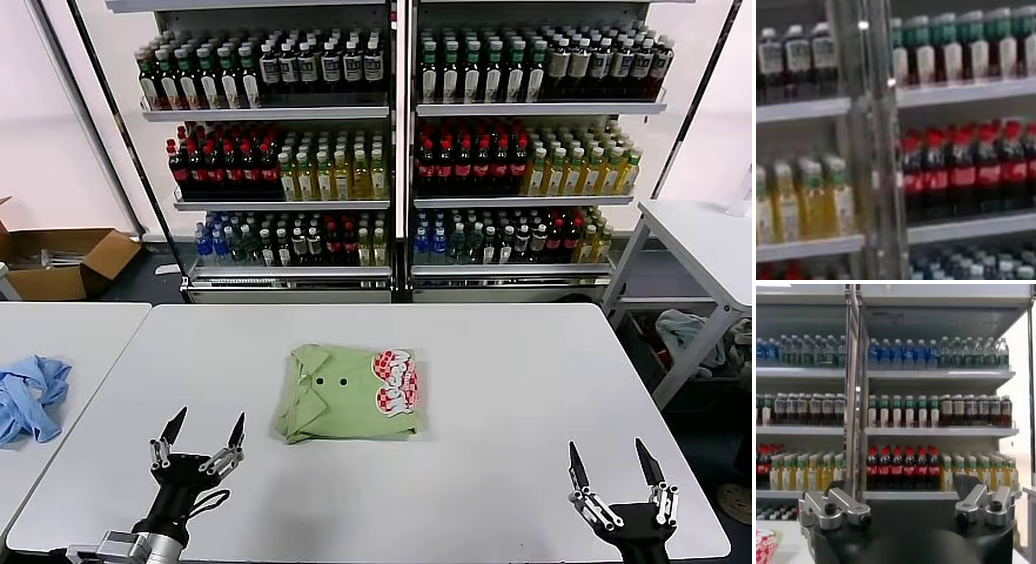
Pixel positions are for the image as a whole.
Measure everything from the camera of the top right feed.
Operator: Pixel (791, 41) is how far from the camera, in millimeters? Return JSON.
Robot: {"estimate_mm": 1350}
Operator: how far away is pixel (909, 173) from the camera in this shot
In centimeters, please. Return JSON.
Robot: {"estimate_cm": 141.4}
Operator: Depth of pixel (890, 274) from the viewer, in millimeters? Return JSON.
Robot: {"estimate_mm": 1290}
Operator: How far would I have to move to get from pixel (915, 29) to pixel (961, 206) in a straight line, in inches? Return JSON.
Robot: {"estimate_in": 19.1}
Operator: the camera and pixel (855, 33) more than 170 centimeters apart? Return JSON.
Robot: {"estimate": false}
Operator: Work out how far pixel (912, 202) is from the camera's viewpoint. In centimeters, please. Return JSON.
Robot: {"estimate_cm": 142.0}
